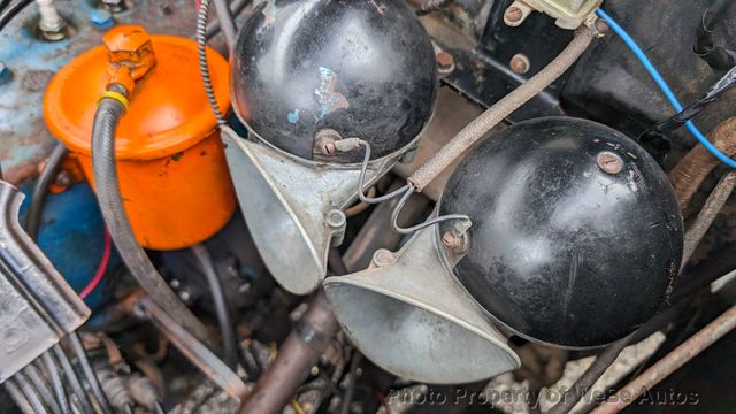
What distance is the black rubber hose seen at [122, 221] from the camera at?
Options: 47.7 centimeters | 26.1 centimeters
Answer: 47.7 centimeters
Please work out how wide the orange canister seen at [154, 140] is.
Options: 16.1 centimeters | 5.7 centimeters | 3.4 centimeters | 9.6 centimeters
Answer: 9.6 centimeters
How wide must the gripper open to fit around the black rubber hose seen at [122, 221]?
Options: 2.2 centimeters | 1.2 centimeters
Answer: 1.2 centimeters
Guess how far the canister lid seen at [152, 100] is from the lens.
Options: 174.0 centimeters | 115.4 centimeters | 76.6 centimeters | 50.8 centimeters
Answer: 50.8 centimeters
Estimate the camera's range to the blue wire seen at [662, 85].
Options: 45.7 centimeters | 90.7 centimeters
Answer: 45.7 centimeters
